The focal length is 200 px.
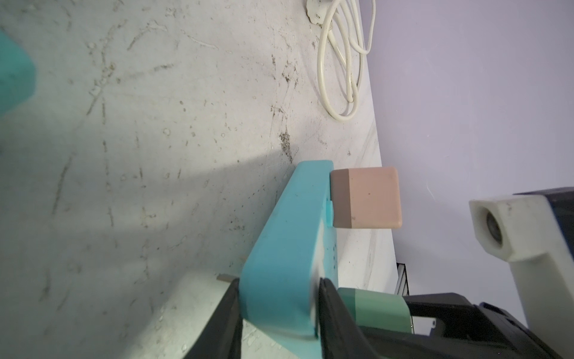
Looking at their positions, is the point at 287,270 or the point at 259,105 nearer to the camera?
the point at 287,270

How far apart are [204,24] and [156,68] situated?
0.160ft

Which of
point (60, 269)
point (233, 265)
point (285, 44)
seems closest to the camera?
point (60, 269)

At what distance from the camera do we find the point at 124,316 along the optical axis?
0.085 metres

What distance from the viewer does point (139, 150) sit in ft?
0.307

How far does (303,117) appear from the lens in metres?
0.212

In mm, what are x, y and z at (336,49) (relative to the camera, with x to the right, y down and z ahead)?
(72, -176, 293)

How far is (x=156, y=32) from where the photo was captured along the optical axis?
0.341 ft

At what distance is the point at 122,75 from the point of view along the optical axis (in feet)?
0.298

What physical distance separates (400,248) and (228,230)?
1.816ft

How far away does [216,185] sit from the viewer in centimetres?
12.5

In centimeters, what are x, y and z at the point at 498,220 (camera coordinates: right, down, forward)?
(11.6, 2.1, 11.4)

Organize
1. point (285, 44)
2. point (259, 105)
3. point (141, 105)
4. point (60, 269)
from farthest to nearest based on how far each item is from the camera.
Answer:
point (285, 44) > point (259, 105) > point (141, 105) > point (60, 269)

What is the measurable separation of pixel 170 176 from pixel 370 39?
1.608 ft

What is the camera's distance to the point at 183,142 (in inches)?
4.35

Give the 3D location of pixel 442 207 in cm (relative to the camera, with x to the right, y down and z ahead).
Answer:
(36.1, 6.2, 47.9)

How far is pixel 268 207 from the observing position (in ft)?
0.525

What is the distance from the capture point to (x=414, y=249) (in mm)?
528

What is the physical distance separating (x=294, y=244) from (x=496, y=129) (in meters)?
0.532

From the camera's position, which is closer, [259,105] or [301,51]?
[259,105]

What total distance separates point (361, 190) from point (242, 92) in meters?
0.111

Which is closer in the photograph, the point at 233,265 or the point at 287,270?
the point at 287,270

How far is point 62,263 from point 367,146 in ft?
1.334
